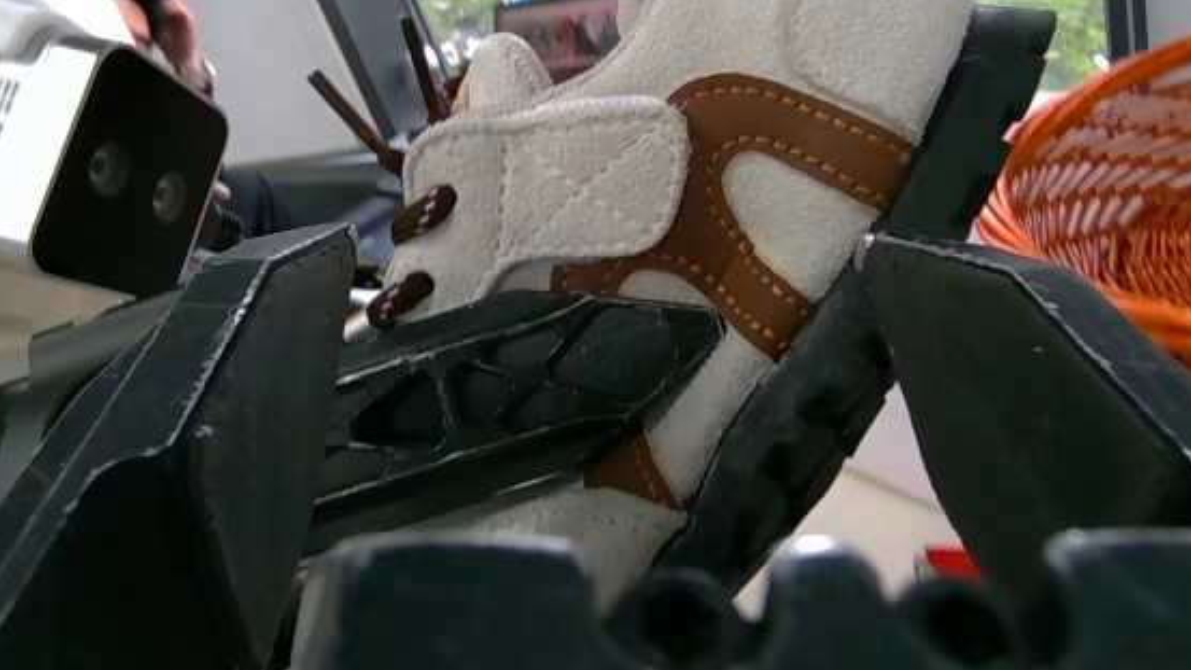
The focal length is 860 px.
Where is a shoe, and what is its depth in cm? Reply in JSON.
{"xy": [718, 166], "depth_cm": 11.4}
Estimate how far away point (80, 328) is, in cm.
12.3
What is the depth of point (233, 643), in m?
0.065
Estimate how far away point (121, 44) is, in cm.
13.0
